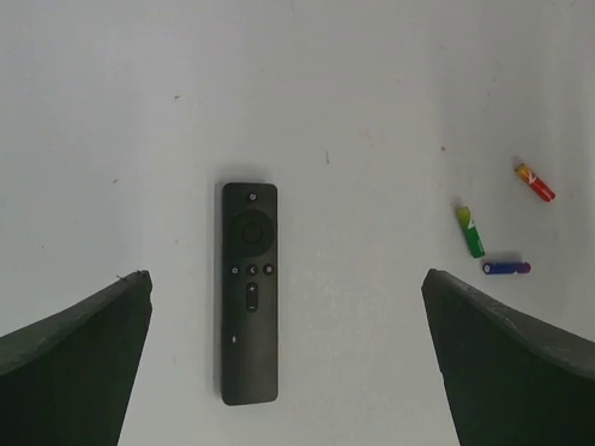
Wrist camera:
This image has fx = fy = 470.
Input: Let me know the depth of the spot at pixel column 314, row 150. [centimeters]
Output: approx. 35.2 cm
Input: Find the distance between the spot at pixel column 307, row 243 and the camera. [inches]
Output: approx. 13.7 in
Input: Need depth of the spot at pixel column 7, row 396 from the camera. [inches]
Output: approx. 3.1 in
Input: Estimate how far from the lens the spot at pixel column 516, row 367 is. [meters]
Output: approx. 0.092 m
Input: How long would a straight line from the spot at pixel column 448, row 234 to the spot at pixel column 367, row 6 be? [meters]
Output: approx. 0.196 m
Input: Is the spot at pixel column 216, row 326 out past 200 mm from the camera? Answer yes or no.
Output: yes
